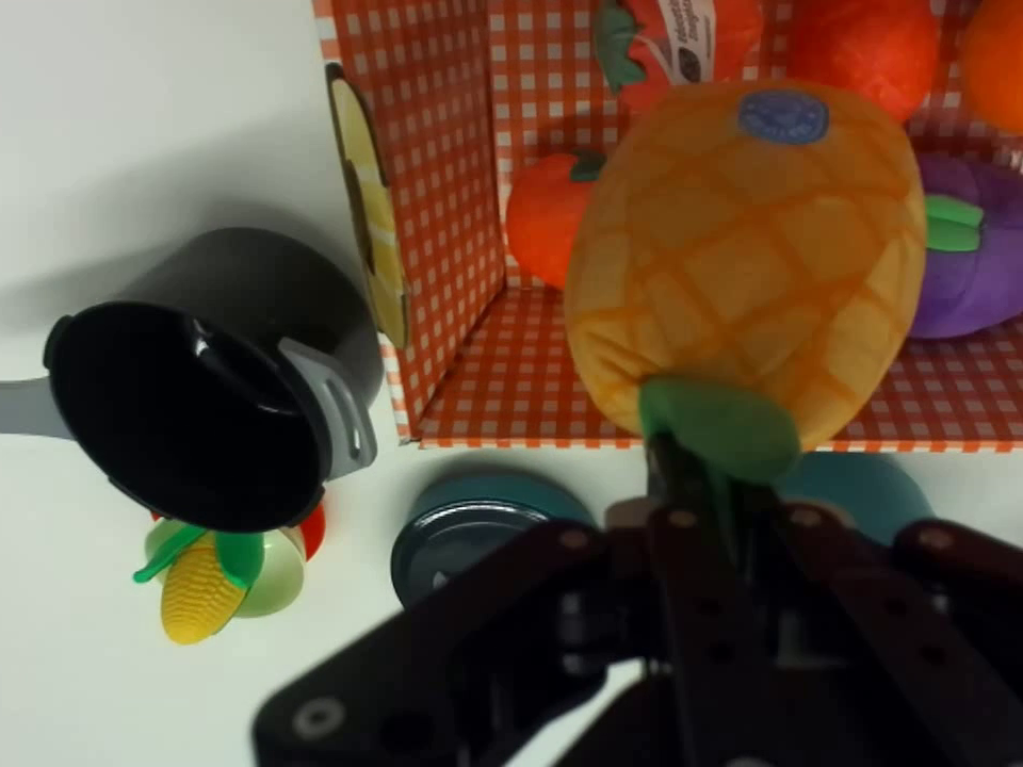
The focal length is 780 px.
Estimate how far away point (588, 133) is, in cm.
31.3
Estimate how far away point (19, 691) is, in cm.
55.0
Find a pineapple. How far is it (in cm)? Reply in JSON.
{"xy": [745, 256], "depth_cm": 15.1}
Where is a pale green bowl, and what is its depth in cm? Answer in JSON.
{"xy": [275, 585], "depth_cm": 40.6}
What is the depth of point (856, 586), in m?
0.102
